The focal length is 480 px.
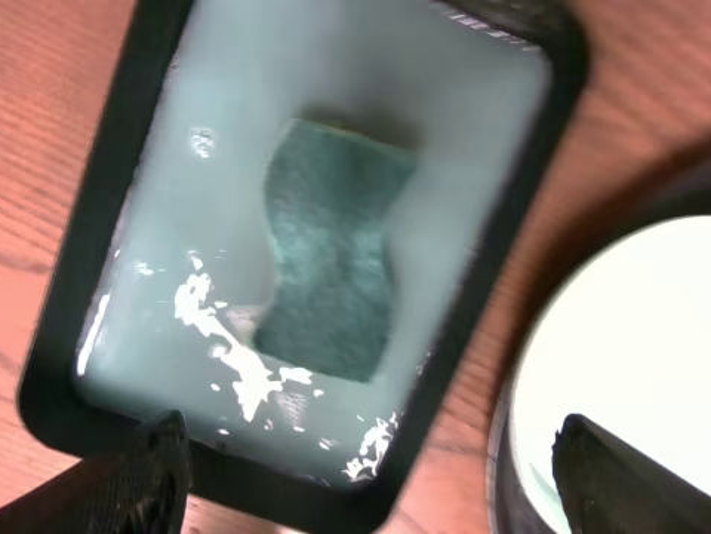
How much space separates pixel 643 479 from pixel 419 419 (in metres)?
0.20

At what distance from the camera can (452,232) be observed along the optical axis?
0.25 m

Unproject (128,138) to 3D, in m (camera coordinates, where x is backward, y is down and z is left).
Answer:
(-0.226, -0.059, 0.105)

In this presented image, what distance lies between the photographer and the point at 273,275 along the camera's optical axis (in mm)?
252

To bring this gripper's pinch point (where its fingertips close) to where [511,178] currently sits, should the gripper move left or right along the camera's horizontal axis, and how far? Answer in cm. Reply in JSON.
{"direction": "right", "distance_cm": 7.7}

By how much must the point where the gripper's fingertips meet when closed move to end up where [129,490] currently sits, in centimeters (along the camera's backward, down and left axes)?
(2.1, 0.0, 3.7)

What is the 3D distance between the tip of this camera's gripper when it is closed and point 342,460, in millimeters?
191

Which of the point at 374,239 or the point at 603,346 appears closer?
the point at 374,239

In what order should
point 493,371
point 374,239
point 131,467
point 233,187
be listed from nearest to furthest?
point 131,467 → point 374,239 → point 233,187 → point 493,371

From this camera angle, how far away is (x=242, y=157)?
242mm

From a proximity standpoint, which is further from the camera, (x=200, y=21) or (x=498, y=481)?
(x=498, y=481)

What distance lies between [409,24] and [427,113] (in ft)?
0.14

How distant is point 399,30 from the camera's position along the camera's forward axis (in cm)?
23.2

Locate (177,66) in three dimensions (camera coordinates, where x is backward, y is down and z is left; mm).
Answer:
(-234, -97, 86)

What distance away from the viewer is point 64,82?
24.1cm

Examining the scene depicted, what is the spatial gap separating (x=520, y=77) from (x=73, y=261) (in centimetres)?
23.0

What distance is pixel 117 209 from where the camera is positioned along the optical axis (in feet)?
0.80

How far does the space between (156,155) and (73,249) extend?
0.195 feet

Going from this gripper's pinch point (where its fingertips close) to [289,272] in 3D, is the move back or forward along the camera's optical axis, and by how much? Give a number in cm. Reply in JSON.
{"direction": "forward", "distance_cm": 13.0}

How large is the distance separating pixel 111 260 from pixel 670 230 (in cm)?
29.0

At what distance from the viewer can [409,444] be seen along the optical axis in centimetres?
25.6

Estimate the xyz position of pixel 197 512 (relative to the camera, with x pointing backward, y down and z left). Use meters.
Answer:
(-0.278, 0.141, 0.090)

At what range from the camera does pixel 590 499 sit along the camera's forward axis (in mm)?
80

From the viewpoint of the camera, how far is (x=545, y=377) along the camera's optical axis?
0.846 ft

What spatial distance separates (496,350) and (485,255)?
0.193 ft

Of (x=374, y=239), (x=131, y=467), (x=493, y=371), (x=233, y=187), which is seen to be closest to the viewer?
(x=131, y=467)

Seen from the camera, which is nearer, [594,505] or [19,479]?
[594,505]
